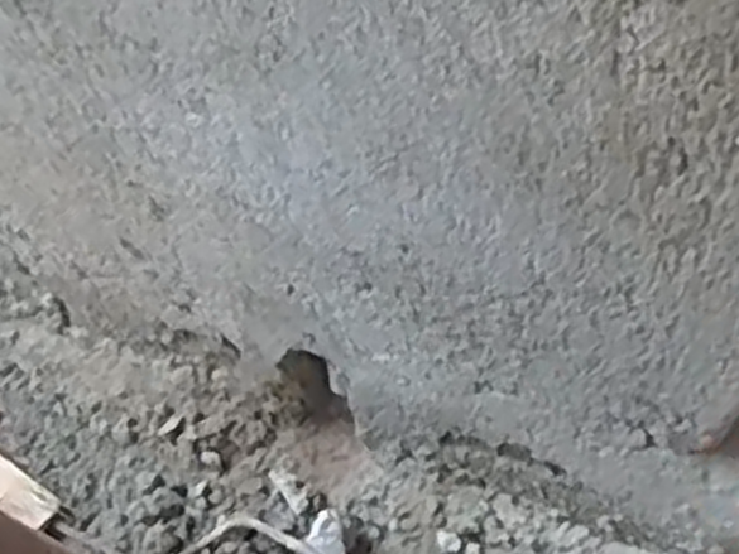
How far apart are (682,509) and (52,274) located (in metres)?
0.558

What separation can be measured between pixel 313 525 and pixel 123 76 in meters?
0.378

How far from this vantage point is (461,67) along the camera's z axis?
0.520m

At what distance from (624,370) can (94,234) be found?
1.404ft

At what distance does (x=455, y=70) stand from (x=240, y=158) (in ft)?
0.599

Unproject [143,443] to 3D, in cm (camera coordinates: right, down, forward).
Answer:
(-20.2, 14.9, 88.3)

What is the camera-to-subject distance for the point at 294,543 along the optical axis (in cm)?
80.3

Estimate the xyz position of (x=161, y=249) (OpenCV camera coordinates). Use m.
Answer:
(-0.161, -0.021, 0.776)

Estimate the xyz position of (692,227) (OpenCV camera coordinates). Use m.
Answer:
(0.160, -0.023, 0.515)

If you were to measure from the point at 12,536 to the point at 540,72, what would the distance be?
347 millimetres

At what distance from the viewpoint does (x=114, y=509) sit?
0.875 meters

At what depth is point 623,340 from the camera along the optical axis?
1.948 feet

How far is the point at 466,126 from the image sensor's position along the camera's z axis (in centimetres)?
54.3

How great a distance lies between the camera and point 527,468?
0.736 meters

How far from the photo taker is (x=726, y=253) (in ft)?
1.690

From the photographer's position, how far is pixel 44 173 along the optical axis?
779 millimetres

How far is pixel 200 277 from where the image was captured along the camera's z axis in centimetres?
77.7
